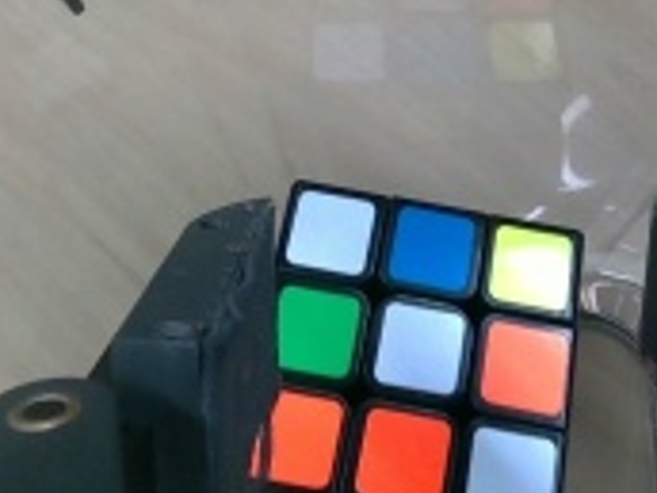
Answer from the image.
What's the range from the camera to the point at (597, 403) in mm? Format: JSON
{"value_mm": 200}

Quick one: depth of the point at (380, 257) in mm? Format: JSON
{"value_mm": 148}

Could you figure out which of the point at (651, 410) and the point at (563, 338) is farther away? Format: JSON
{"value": "point at (651, 410)"}

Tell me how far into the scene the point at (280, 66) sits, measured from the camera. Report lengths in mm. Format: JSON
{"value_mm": 143}

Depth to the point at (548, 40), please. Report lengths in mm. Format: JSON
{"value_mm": 135}

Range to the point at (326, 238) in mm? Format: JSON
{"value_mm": 147}

